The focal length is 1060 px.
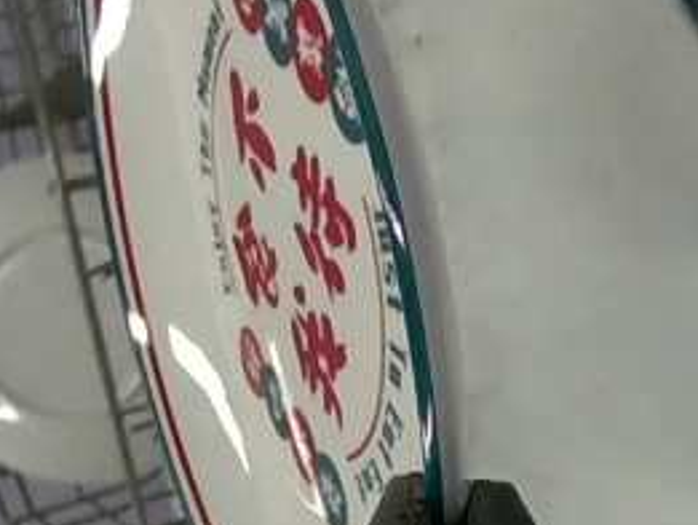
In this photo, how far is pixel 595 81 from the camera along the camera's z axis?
37.3cm

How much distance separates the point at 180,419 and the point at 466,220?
0.232m

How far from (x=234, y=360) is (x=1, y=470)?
2.614ft

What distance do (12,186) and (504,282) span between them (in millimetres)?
332

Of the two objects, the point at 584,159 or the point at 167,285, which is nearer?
the point at 167,285

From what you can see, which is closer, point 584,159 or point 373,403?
point 373,403

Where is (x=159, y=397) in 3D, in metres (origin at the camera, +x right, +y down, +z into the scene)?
(-0.046, 0.033, 0.262)

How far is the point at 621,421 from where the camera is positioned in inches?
15.47

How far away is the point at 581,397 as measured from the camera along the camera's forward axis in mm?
413

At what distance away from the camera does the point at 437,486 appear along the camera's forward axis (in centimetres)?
13.0

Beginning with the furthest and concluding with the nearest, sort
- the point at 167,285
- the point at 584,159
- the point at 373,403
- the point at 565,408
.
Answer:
the point at 565,408 → the point at 584,159 → the point at 167,285 → the point at 373,403

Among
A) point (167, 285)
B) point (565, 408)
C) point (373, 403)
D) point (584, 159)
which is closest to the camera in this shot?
point (373, 403)

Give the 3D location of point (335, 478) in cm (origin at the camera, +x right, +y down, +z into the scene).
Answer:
(-0.2, 4.0, 19.6)

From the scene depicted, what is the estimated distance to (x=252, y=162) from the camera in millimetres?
194

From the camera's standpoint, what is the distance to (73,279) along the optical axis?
629 mm

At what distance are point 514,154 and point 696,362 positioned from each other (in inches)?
4.65

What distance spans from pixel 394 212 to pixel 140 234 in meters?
0.133

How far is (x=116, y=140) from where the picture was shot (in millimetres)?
246

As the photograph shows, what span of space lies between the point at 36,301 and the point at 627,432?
1.236 feet

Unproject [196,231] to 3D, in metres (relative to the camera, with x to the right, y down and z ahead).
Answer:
(-0.032, -0.006, 0.228)

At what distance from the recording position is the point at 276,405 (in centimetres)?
21.6

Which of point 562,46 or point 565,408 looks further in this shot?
point 565,408

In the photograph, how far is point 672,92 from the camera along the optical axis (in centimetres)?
34.2
